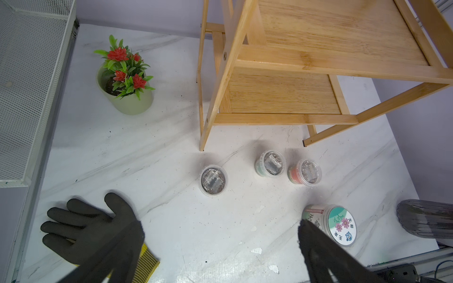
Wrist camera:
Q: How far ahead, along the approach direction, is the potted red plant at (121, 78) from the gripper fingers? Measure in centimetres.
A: I'd say 29.0 cm.
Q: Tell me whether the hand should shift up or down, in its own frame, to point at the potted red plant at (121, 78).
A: To aim directly at the potted red plant at (121, 78), the end effector must shift, in its own frame, up.
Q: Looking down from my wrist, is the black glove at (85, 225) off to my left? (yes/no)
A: yes
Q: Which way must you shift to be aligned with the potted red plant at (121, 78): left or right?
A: Pretty sure it's left.
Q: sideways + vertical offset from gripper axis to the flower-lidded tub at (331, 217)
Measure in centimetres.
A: The alignment correction needed for the flower-lidded tub at (331, 217) in gripper coordinates is 25.5 cm to the right and 23.4 cm down.
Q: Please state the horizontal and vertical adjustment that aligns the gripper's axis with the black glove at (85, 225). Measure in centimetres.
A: The in-plane displacement from the gripper axis to the black glove at (85, 225) amounts to 28.1 cm to the left and 20.6 cm down.
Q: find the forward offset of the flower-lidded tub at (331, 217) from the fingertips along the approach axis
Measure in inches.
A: 7.6 in more.
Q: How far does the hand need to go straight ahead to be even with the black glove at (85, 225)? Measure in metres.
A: Close to 0.154 m.
